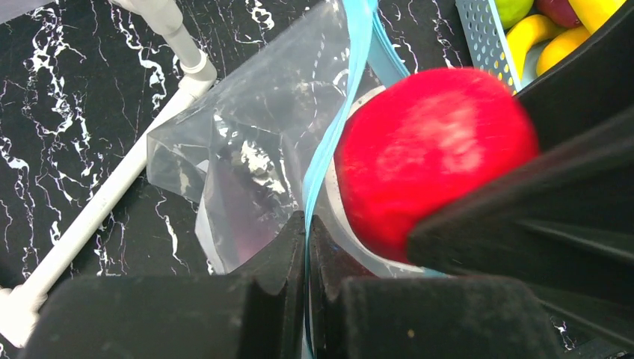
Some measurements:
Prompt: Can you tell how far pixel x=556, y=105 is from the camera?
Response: 13.0 centimeters

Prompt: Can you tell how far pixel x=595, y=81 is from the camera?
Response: 12.1 centimeters

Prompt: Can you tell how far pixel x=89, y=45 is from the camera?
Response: 46.2 centimeters

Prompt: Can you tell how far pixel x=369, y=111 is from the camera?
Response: 11.9 centimeters

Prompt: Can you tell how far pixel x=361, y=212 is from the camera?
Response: 11.4 centimeters

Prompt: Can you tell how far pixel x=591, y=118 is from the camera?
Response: 12.6 centimeters

